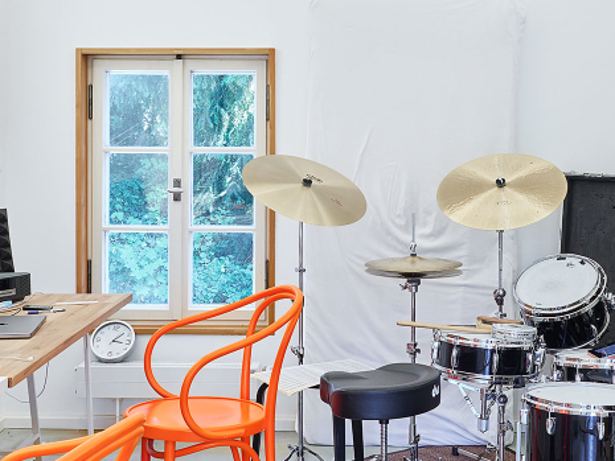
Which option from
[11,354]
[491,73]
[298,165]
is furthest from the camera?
[491,73]

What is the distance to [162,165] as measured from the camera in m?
5.67

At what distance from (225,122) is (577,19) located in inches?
72.9

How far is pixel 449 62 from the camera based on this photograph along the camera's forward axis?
205 inches

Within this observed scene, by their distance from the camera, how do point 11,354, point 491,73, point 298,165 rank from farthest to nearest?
1. point 491,73
2. point 298,165
3. point 11,354

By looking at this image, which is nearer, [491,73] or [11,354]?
[11,354]

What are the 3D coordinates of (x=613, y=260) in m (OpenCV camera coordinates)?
(1.39, 0.14, 4.78)

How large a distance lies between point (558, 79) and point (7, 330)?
2.95 meters

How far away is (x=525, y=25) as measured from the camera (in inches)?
207

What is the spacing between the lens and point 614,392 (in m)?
3.28

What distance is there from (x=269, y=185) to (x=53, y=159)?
1.75 m

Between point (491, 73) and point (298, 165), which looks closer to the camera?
point (298, 165)

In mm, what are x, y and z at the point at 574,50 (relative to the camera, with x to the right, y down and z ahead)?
(1324, -889, 5262)

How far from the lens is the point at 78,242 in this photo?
560 centimetres

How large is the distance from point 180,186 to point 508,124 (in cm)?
171

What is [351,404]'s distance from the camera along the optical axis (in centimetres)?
347

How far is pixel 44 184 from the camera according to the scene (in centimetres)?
562

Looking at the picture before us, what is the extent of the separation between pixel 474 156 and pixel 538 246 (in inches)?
22.8

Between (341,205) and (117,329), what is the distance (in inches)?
65.7

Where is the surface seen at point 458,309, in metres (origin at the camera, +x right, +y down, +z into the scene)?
(0.74, 0.39, 5.21)

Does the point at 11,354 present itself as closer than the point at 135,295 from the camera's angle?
Yes

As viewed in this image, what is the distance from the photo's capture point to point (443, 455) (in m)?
5.08

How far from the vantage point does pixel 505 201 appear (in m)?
4.09
